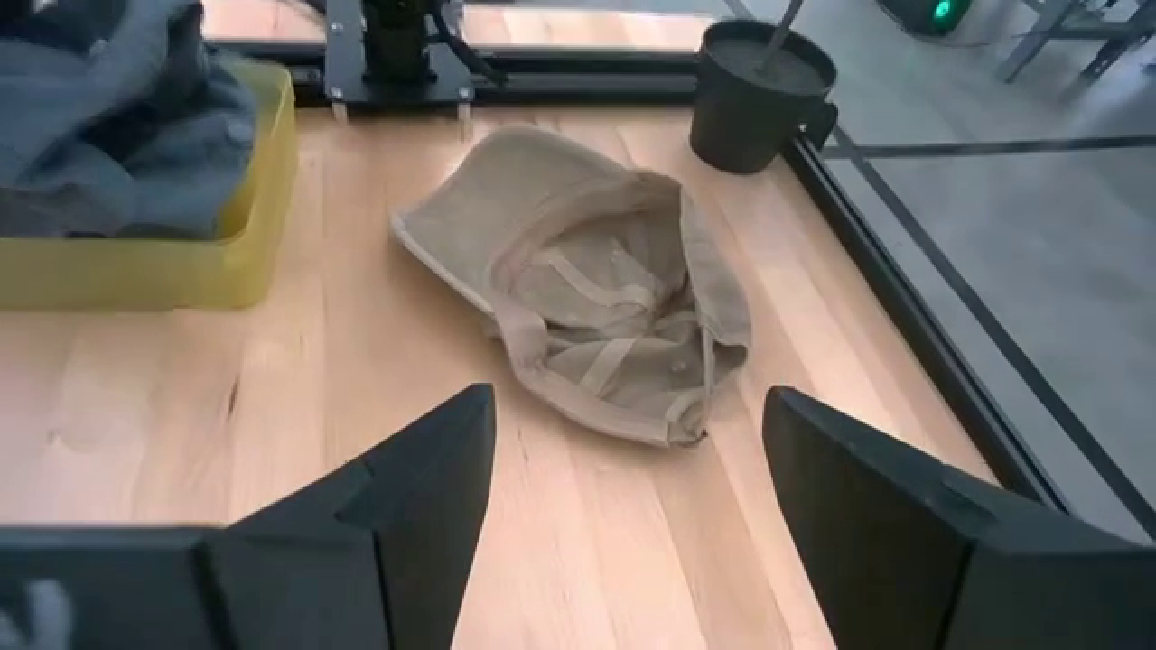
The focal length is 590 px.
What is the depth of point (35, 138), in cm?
27.6
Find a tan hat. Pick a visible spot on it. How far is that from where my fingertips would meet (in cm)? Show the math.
Where the fingertips would meet: pixel (632, 422), depth: about 10.9 cm
Tan hat: pixel (564, 235), depth: about 45.4 cm
Forward = object depth - fingertip depth = 45.4 - 10.9 = 34.5 cm
Right of the fingertips: about -1.9 cm
Down from the fingertips: about -8.5 cm
Total distance = sqrt(forward^2 + right^2 + down^2) = sqrt(34.5^2 + (-1.9)^2 + (-8.5)^2) = 35.6 cm
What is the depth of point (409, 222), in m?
0.430
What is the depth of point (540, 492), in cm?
34.8
